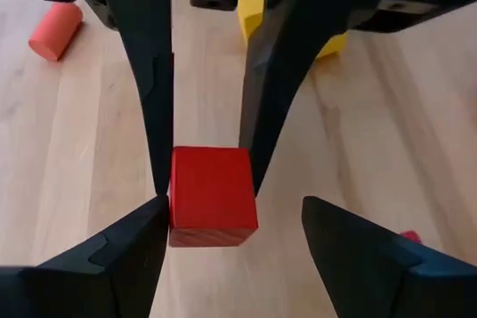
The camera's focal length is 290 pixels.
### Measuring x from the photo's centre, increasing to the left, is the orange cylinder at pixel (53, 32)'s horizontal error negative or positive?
Positive

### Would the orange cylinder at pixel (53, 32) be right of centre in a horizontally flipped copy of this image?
Yes

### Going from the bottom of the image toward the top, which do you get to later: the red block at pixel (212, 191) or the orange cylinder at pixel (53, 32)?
The orange cylinder

